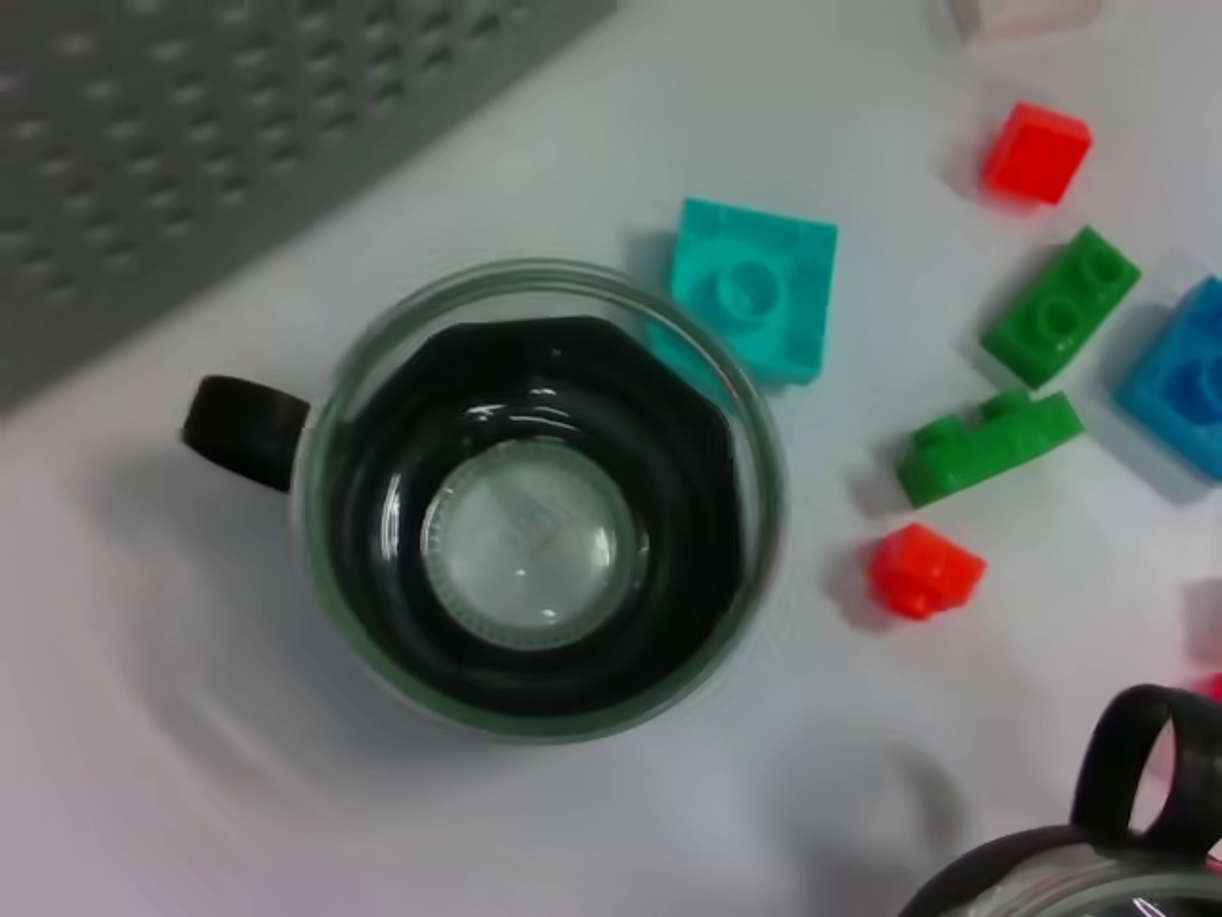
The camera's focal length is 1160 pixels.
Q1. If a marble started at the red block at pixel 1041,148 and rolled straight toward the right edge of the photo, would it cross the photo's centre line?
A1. no

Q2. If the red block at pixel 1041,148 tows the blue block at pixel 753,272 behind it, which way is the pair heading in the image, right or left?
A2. right

